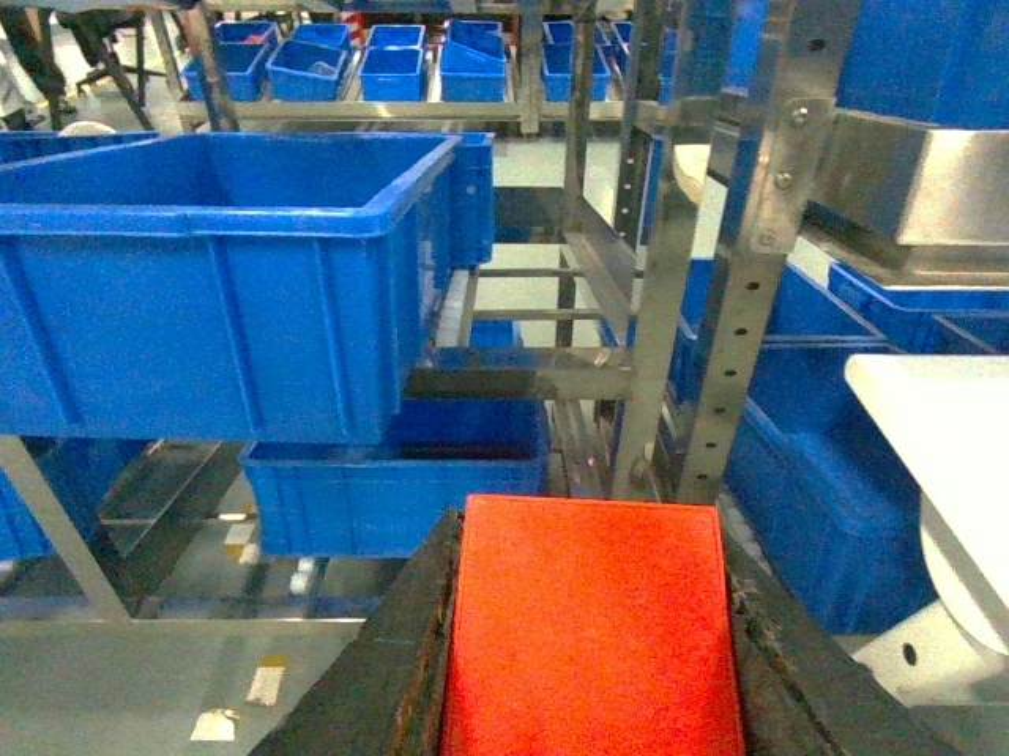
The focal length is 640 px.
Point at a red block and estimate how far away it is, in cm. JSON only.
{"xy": [593, 637], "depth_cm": 7.8}
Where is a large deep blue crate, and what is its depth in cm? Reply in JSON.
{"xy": [825, 492], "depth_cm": 68.6}
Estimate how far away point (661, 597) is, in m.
0.081
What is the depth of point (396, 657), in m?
0.068
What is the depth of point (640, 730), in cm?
7.4
